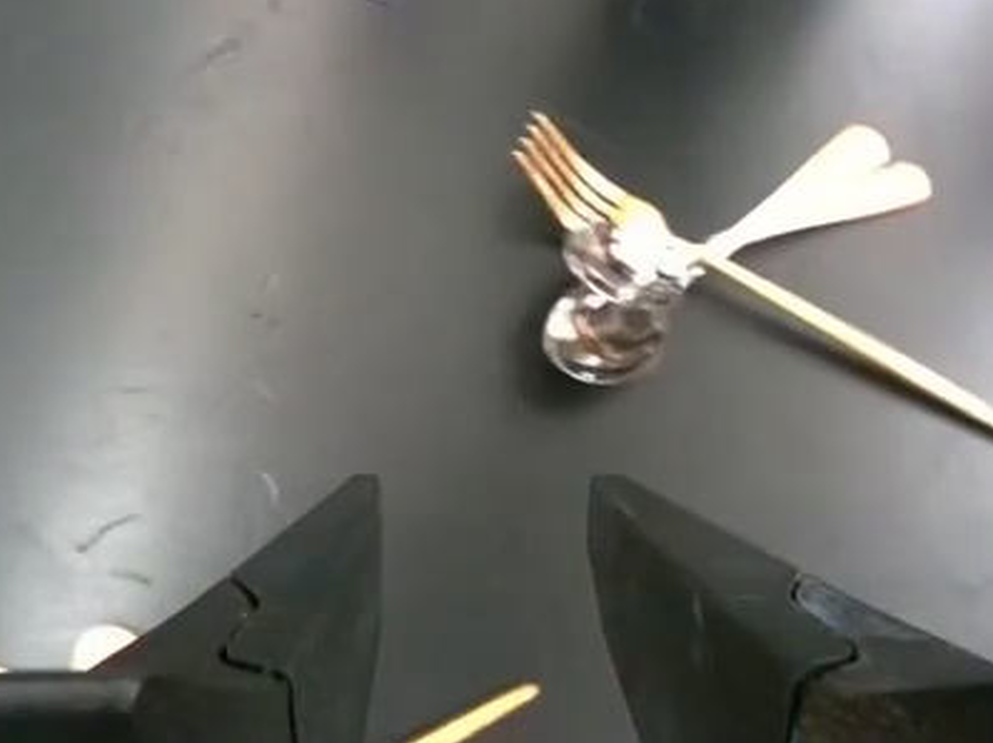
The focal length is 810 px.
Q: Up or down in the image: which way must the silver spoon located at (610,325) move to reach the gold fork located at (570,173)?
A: up
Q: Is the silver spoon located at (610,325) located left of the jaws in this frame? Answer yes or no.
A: no
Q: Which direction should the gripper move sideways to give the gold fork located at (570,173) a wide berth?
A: left
